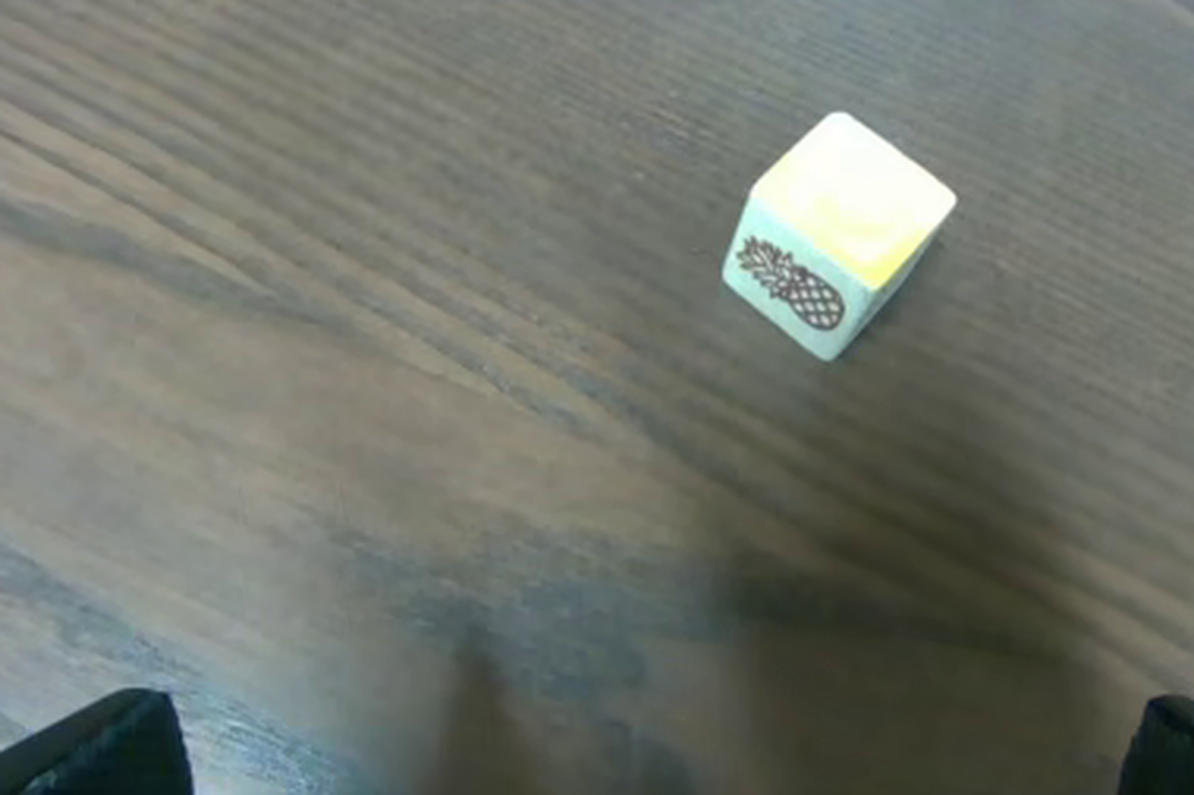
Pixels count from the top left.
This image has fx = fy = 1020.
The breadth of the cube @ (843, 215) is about 1.2 inches.
